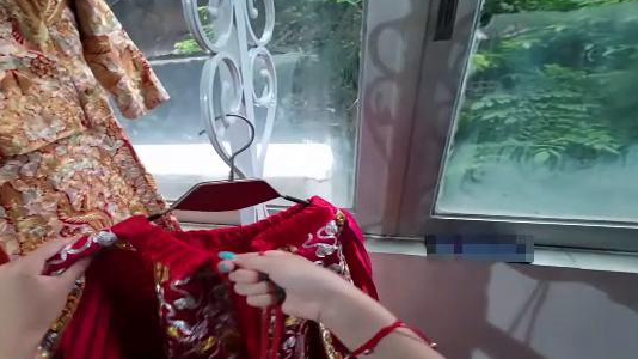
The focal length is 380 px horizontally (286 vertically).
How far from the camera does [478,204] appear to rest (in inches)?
33.05

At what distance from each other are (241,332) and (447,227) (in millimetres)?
584

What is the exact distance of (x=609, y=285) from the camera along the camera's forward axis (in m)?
0.851

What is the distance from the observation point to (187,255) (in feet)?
1.128

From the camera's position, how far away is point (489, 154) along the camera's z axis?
2.188m

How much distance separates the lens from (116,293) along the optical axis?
1.164 feet

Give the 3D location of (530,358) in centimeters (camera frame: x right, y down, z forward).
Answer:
(47.3, 55.5, 100.5)

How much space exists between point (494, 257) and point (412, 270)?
153 millimetres

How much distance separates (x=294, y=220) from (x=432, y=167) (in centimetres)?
40.3

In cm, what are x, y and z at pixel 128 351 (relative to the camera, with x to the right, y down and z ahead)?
(-19.9, 24.2, 36.2)

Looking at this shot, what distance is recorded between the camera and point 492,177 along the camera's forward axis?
31.95 inches

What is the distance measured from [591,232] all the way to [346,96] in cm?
57.8

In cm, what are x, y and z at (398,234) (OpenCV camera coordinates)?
(16.1, 15.8, 87.6)

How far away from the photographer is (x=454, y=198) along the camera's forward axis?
845 mm

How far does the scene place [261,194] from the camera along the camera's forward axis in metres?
0.416

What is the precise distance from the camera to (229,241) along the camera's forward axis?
17.33 inches

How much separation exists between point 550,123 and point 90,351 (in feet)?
8.254

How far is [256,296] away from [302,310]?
4.3cm
